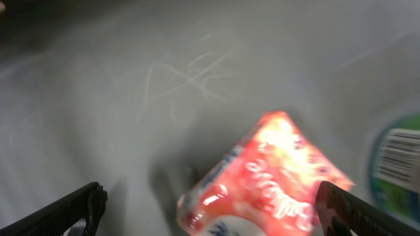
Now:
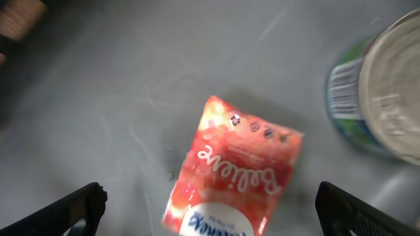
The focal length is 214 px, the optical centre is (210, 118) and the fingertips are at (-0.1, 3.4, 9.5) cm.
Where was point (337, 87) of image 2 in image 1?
[393, 149]
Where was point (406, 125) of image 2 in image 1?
out of view
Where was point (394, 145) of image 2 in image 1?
out of view
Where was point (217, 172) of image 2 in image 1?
[260, 189]
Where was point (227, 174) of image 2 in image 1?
[268, 195]
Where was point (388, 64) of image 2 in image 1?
out of view
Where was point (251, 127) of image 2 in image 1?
[308, 158]
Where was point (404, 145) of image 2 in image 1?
out of view
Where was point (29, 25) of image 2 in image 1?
out of view
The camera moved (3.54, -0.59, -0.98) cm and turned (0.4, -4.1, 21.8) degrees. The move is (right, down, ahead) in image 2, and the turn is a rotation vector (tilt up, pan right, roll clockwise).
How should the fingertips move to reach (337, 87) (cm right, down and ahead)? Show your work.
In image 1: (393, 149)
Lens distortion: small
Without the rotation = (393, 149) rotated by (-0.4, 4.1, -21.8) degrees = (420, 75)
Parallax in x = 420 - 337 = 83 px
Pixels from centre = 420 - 210 = 210 px
Depth = (focal length * move right - pixels from centre * move ahead) / parallax = (214 * 3.54 - 210 * (-0.98)) / 83 = (757.56 - (-205.8)) / 83 = 963.36 / 83 = 11.6 cm
Right of the camera = (x - centre x) * depth / focal length = (337 - 210) * 11.6 / 214 = 6.9 cm
Down from the camera = (y - centre y) * depth / focal length = (87 - 118) * 11.6 / 214 = -1.7 cm
From the fingertips = (right, down, depth) - fingertips = (6.9, -1.7, 11.6) - (-0.1, 3.4, 9.5) = (7.0, -5.1, 2.1) cm
Between the fingers? no
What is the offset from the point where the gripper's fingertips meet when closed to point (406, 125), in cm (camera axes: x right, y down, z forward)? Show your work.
In image 1: out of view, so can't triangulate
Estimated depth ≈ 9.8 cm
Right of the camera = (x - centre x) * depth / focal length = (406 - 210) * 9.8 / 214 = 9.0 cm
Down from the camera = (y - centre y) * depth / focal length = (125 - 118) * 9.8 / 214 = 0.3 cm
From the fingertips = (right, down, depth) - fingertips = (9.0, 0.3, 9.8) - (-0.1, 3.4, 9.5) = (9.1, -3.1, 0.3) cm
Between the fingers? no
